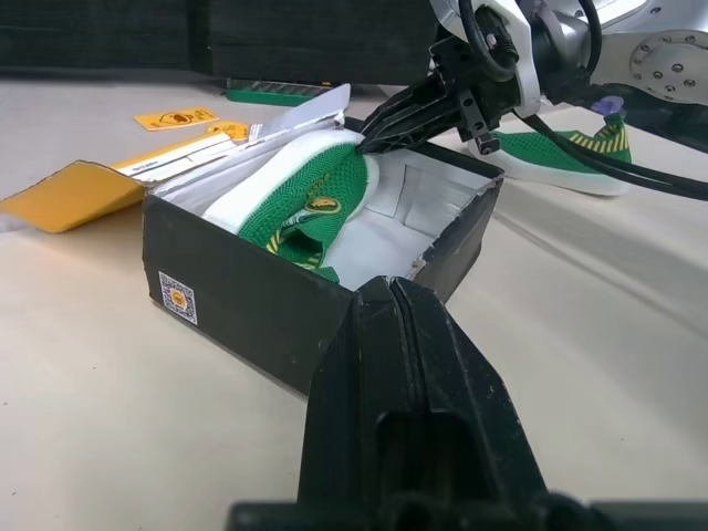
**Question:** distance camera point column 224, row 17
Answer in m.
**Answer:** 0.438 metres

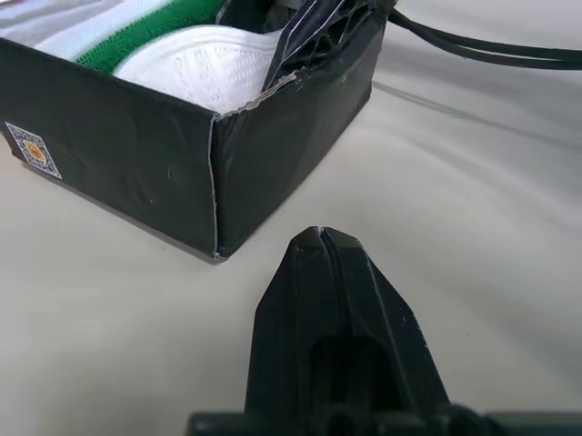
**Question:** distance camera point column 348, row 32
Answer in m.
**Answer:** 0.151 metres

